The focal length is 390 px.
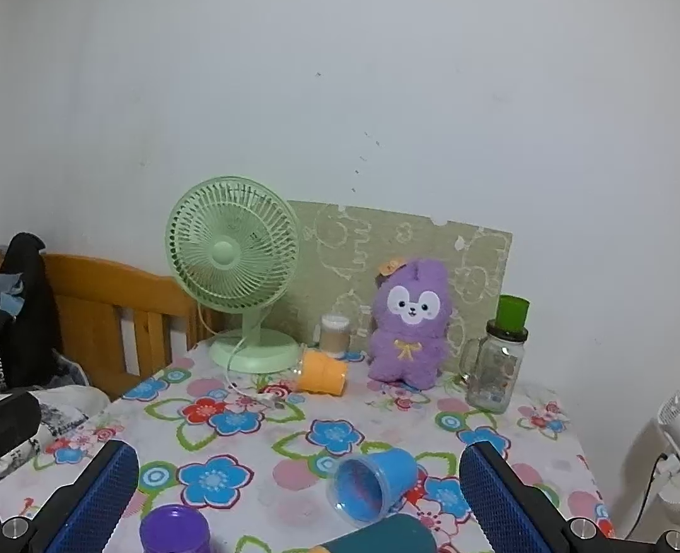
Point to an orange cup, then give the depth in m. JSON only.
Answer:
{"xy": [323, 371], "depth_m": 0.570}

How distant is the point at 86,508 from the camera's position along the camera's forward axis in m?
0.06

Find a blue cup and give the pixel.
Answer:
[373, 481]

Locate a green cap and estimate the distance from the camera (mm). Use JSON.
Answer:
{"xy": [512, 313], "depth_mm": 556}

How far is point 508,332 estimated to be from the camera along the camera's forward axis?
0.56m

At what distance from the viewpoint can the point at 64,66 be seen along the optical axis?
0.78m

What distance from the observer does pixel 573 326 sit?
0.66 m

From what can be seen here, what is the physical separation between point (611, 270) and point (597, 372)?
0.680 feet

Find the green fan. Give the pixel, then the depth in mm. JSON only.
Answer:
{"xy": [238, 274], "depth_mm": 563}

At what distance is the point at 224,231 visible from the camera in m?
0.55

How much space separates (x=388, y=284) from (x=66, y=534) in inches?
25.42

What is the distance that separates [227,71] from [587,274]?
81.3cm

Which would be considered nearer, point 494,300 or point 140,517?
point 140,517

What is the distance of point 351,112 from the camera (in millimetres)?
683

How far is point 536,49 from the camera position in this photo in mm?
581

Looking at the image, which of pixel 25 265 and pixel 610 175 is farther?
pixel 25 265

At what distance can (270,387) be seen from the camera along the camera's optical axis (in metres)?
0.59

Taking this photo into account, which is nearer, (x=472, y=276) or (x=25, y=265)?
(x=472, y=276)

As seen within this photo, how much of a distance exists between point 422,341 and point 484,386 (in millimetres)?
127

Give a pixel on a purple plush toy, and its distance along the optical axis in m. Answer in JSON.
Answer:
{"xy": [410, 322], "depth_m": 0.634}

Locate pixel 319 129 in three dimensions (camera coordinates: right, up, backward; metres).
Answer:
(-0.033, 0.280, -0.700)

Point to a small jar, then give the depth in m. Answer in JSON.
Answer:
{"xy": [335, 333], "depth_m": 0.716}

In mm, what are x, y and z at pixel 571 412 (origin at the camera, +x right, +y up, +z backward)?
(499, -263, -681)
